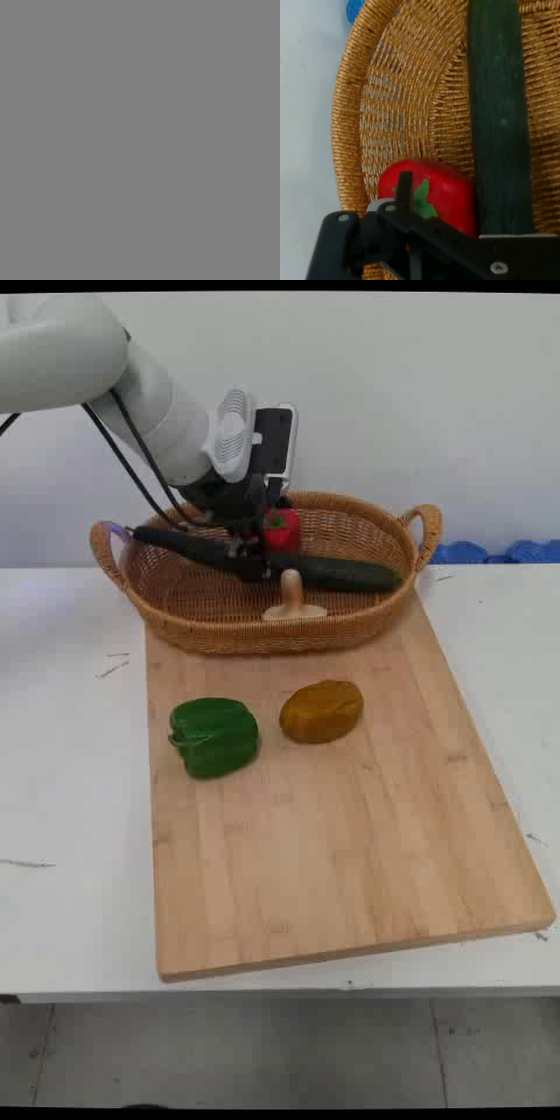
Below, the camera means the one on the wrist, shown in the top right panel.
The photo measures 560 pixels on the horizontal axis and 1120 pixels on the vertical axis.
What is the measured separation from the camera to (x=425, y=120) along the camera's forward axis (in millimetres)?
294

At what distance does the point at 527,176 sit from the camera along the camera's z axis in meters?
0.220

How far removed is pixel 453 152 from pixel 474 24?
0.099 m

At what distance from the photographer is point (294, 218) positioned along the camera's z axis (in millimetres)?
374

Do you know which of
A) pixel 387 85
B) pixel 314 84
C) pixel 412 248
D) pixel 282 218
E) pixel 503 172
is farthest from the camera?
pixel 314 84

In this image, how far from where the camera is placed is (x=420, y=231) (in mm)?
116

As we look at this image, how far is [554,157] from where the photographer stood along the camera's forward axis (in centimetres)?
24.2

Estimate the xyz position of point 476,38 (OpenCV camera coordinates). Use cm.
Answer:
(3.8, -6.9, 23.8)

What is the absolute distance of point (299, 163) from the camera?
380mm

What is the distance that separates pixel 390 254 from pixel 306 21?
36.2cm

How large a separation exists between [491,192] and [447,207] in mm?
30

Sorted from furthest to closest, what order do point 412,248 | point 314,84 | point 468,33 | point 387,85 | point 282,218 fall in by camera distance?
point 314,84 → point 282,218 → point 387,85 → point 468,33 → point 412,248

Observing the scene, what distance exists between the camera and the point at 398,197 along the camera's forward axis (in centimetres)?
14.9

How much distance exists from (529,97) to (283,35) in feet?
0.918

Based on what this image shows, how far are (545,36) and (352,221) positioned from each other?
0.630 ft

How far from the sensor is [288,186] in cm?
37.4

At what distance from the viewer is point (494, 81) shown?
22.8 centimetres

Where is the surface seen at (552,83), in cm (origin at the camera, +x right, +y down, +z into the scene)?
(9.2, -3.9, 24.4)

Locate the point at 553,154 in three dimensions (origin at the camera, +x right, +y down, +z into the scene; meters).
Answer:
(0.092, 0.010, 0.242)

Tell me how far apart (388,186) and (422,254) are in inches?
4.87

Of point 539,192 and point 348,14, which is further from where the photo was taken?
point 348,14

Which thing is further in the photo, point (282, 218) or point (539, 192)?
point (282, 218)
